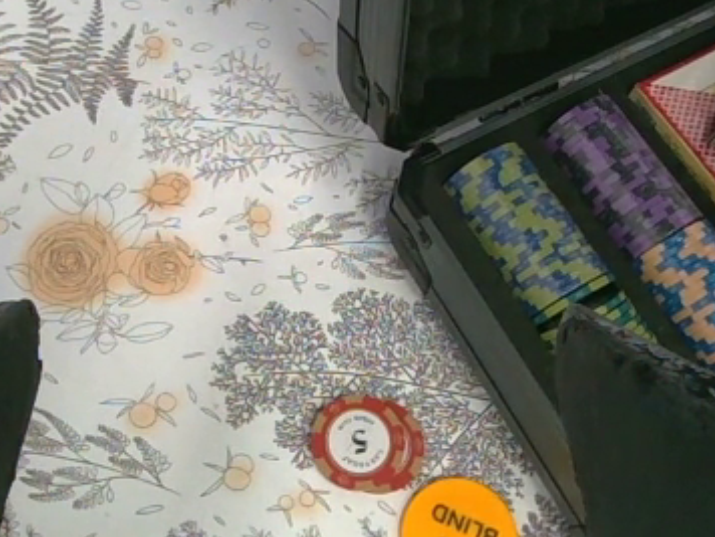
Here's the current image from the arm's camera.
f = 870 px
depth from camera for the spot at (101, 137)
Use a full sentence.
In camera coordinates, the spot at (101, 137) has a depth of 0.409m.

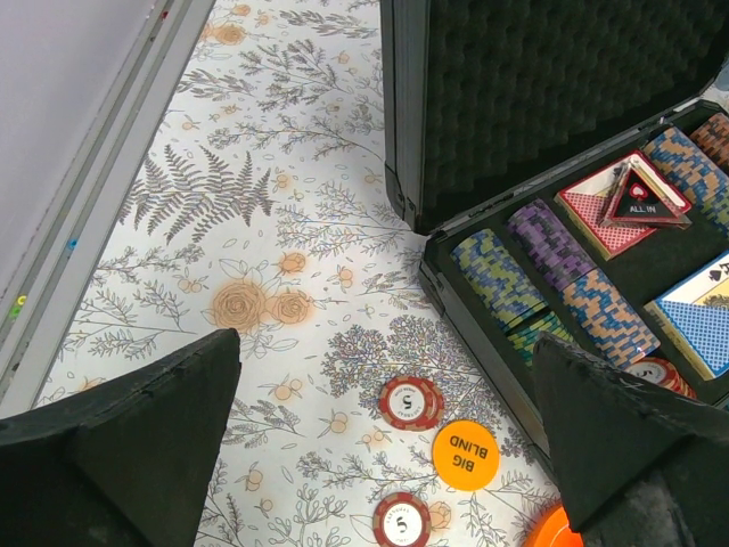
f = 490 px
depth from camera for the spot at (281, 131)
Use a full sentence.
In camera coordinates, the spot at (281, 131) has a depth of 0.465m.

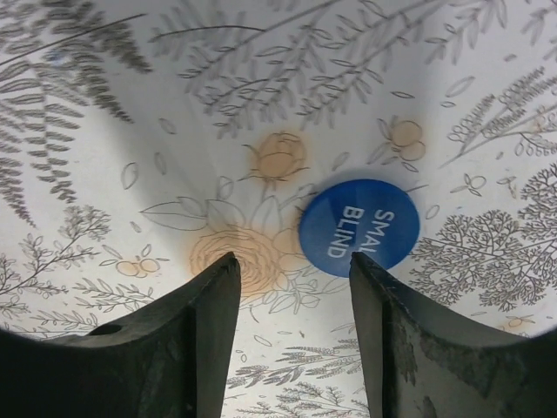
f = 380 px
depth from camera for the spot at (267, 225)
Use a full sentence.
In camera coordinates, the spot at (267, 225) has a depth of 0.153m.

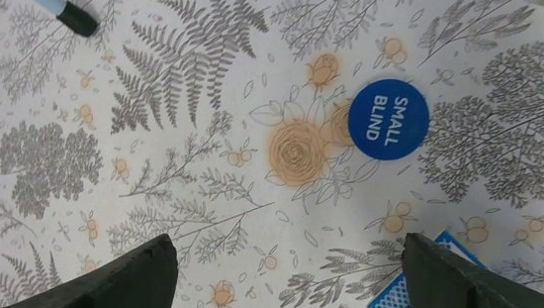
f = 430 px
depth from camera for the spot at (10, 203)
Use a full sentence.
In camera coordinates, the spot at (10, 203) has a depth of 0.412m.

